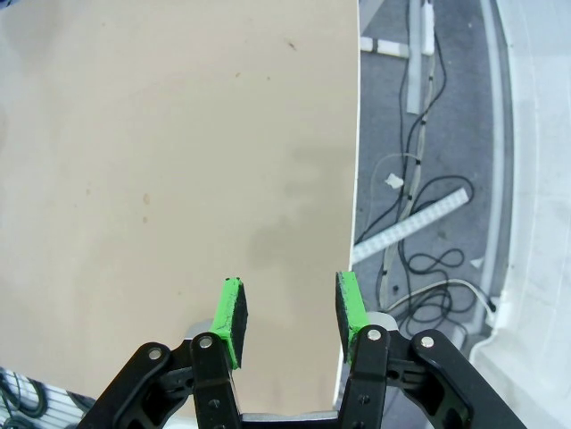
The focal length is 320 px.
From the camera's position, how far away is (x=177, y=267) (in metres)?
0.34

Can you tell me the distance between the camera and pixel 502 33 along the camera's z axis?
3.648ft

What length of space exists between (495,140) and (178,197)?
56.55 inches

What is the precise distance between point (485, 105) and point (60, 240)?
158.0cm

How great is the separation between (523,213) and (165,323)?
4.648ft

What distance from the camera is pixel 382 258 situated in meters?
1.28

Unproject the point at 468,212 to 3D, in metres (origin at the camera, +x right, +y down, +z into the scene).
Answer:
(0.806, -0.039, 1.271)

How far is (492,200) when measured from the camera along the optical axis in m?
1.27

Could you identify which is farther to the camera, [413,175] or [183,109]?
[413,175]

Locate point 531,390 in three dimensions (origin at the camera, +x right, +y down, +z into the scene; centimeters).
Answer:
(97.4, 67.1, 88.4)

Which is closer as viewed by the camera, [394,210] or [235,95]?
[235,95]

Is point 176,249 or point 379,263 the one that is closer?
point 176,249

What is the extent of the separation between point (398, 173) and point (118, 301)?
1156 millimetres

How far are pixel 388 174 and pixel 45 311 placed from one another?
121.0cm

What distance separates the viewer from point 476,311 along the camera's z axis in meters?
1.33

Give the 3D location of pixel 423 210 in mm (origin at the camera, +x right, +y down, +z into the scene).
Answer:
(572, -44, 1266)

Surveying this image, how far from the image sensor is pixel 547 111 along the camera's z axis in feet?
3.04

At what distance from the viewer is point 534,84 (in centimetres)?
97.7

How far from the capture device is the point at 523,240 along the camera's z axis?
1133 mm

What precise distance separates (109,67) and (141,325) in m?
0.31

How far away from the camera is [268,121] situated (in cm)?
32.0
